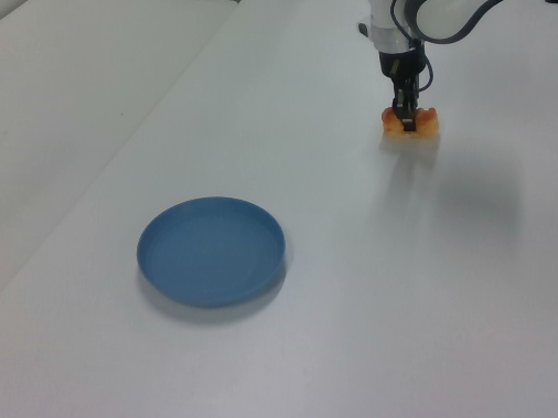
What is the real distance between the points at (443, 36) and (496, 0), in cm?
8.4
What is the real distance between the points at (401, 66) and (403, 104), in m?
0.064
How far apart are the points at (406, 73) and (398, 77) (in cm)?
1.5
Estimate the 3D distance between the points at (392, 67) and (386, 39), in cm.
5.9
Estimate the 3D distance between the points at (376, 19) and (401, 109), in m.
0.166
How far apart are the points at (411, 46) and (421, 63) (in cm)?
5.0
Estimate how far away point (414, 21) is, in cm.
97.1
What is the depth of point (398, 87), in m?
1.153
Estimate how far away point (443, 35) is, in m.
0.961
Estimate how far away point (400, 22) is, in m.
1.068
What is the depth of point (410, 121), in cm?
121.0
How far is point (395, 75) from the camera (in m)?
1.139
